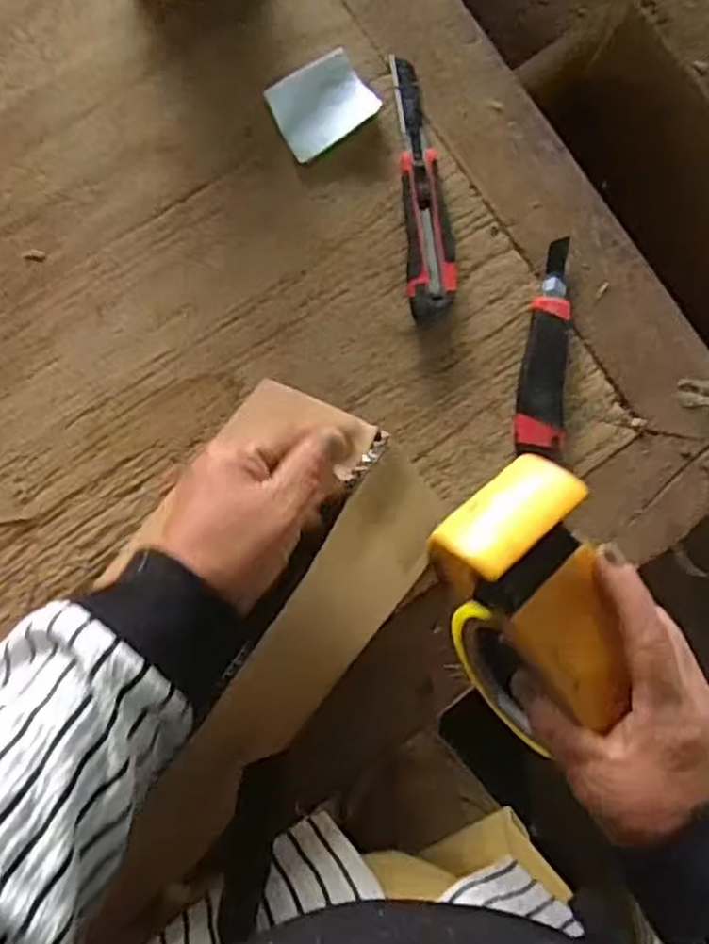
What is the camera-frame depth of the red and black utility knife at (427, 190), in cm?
61.0
